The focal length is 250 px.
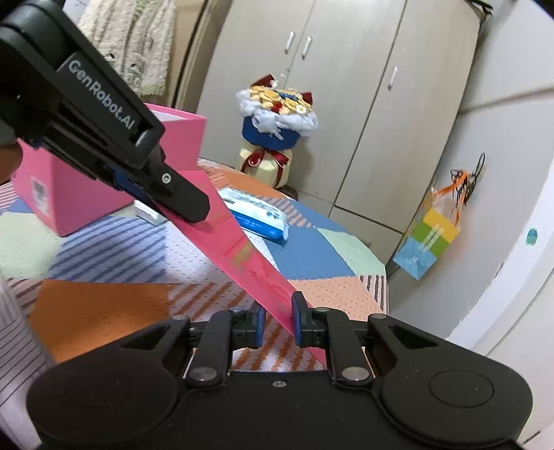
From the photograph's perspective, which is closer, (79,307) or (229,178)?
(79,307)

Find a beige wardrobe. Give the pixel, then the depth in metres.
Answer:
[346, 87], 0.860 metres

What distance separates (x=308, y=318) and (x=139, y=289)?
0.559ft

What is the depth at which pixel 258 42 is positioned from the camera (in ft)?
2.73

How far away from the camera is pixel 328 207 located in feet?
3.60

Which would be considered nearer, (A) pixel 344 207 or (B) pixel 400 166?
(B) pixel 400 166

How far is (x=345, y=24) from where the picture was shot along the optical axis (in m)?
0.73

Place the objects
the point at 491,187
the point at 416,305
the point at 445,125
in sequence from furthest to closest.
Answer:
the point at 445,125, the point at 416,305, the point at 491,187

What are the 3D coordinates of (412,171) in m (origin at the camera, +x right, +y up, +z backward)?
(0.560, 0.294, -0.945)

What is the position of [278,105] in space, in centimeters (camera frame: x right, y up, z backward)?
(0.1, 42.2, -72.0)

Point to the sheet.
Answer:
(242, 252)

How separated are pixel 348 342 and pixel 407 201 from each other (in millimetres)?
1096

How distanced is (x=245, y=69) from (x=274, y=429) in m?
1.15

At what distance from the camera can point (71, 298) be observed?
161 millimetres

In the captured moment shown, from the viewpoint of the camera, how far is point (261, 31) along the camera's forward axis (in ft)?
2.66

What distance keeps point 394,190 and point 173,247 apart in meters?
0.98

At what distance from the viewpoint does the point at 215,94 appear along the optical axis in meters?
0.97

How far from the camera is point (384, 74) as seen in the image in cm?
80.0

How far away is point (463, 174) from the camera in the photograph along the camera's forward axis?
59.6 centimetres
